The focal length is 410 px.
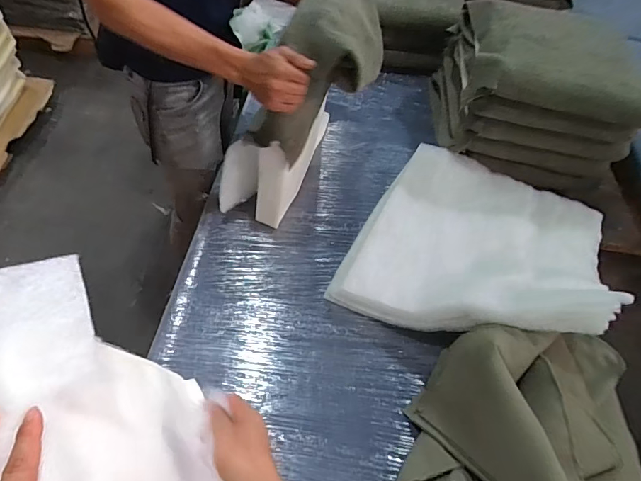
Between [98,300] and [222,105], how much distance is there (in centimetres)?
99.6

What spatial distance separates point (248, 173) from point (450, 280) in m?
0.490

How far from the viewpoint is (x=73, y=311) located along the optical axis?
425 millimetres

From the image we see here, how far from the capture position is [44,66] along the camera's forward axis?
2.035 meters

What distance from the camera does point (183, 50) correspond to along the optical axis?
67.9 cm

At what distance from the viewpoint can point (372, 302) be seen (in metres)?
0.802

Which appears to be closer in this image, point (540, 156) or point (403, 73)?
point (540, 156)

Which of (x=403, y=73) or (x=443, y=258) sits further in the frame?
(x=403, y=73)

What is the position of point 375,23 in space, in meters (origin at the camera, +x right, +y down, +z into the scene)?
(0.124, -0.487, 0.925)

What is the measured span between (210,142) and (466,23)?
76.8 cm

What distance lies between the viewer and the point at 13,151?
1.882 m

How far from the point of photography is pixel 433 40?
1320 millimetres

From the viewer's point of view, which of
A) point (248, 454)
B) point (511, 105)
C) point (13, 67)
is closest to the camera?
point (248, 454)

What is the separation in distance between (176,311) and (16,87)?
176.0 centimetres

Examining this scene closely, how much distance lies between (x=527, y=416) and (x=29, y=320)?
2.133ft

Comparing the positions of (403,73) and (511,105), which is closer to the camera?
(511,105)

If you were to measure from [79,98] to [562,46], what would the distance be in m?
2.105

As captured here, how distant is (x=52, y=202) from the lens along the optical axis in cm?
177.4

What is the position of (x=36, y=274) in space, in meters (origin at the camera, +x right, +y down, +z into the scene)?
(-0.295, 0.035, 0.426)

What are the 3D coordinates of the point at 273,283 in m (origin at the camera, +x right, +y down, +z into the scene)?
(-0.102, 0.093, 0.897)

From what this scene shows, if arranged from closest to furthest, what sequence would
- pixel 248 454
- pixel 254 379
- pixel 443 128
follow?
pixel 248 454 → pixel 254 379 → pixel 443 128

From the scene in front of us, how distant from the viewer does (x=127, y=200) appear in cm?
178.2

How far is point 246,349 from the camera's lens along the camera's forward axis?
2.612 ft
